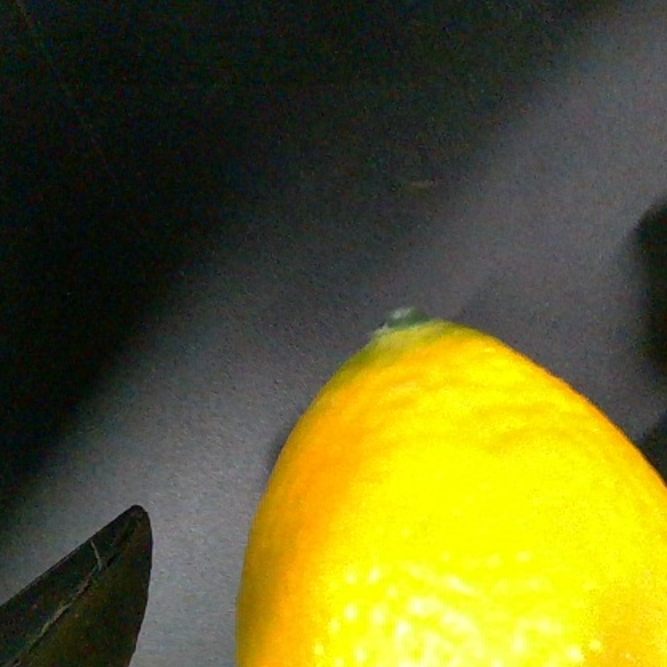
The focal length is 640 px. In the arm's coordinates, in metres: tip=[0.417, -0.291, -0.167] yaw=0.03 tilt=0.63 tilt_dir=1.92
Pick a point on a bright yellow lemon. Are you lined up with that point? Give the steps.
Bright yellow lemon: pixel (472, 543)
Going straight down, the gripper lands at: (410, 534)
Gap right in the picture ≈ 0.011 m
Gap up in the picture ≈ 0.006 m
Picture right, in the arm's axes = (cos(yaw), sin(yaw)) = (cos(0.03), sin(0.03)) = (1.000, 0.030)
Picture up, in the arm's axes = (-sin(yaw), cos(yaw)) = (-0.030, 1.000)
Move = gap right · picture right + gap up · picture up = 0.011 · (1.000, 0.030) + 0.006 · (-0.030, 1.000) = (0.011, 0.006) m
New position = tip + move = (0.417, -0.291) + (0.011, 0.006) = (0.428, -0.285) m
Length of the move = √(0.011² + 0.006²) = 0.013 m
Lined up (within 0.02 m)? 0.013 < 0.02, so yes
